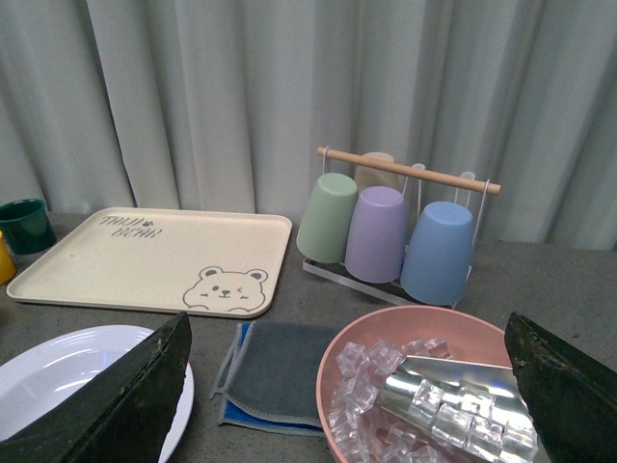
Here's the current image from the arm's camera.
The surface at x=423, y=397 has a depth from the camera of 304 millimetres.
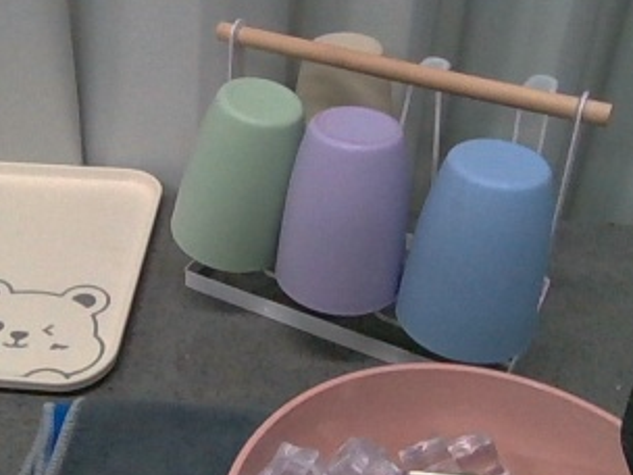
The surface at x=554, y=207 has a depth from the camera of 460 millimetres.
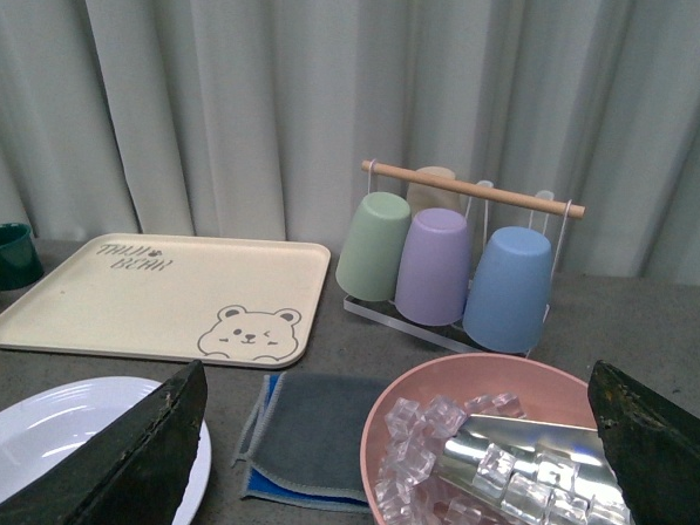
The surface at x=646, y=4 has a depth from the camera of 549 millimetres.
